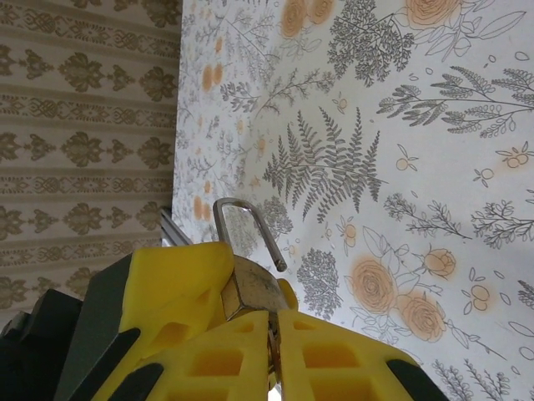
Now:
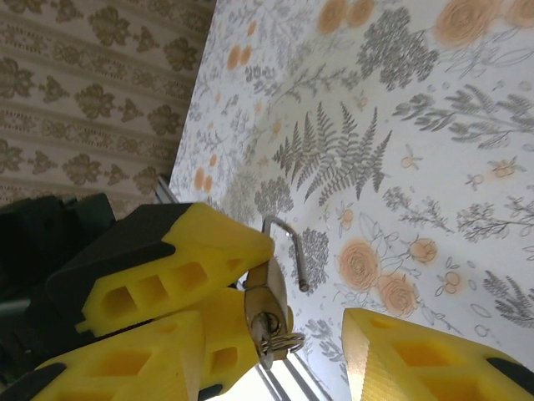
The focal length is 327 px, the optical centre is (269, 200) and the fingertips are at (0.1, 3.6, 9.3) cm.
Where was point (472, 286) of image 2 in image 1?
[506, 301]
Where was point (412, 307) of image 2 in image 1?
[440, 329]
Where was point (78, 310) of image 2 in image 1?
out of view
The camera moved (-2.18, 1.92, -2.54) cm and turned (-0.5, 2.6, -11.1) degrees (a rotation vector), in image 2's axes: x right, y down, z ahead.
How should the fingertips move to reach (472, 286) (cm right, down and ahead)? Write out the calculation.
Same point in image 1: (506, 301)
Lens distortion: small
With the camera's turn undone = (506, 301) rotated by (0.5, -2.6, 11.1) degrees = (461, 336)
Parallax in y = 336 - 286 = 50 px
Pixels from centre = 336 - 200 = 136 px
Depth = (focal length * move down - pixels from centre * move ahead) / parallax = (327 * 1.92 - 136 * (-2.54)) / 50 = (627.84 - (-345.44)) / 50 = 973.28 / 50 = 19.5 cm
Right of the camera: about 12.3 cm
Down from the camera: about 5.2 cm
From the fingertips = (right, down, depth) - fingertips = (12.3, 5.2, 19.5) - (0.1, 3.6, 9.3) = (12.2, 1.6, 10.2) cm
If I closed now, would that point be between the fingertips? no
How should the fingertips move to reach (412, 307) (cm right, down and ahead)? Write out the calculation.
Same point in image 1: (440, 329)
Lens distortion: small
With the camera's turn undone = (440, 329) rotated by (0.5, -2.6, 11.1) degrees = (394, 351)
Parallax in y = 351 - 307 = 44 px
Pixels from centre = 351 - 200 = 151 px
Depth = (focal length * move down - pixels from centre * move ahead) / parallax = (327 * 1.92 - 151 * (-2.54)) / 44 = (627.84 - (-383.54)) / 44 = 1011.38 / 44 = 23.0 cm
Right of the camera: about 10.2 cm
Down from the camera: about 7.6 cm
From the fingertips = (right, down, depth) - fingertips = (10.2, 7.6, 23.0) - (0.1, 3.6, 9.3) = (10.1, 4.0, 13.7) cm
If I closed now, would that point be between the fingertips? no
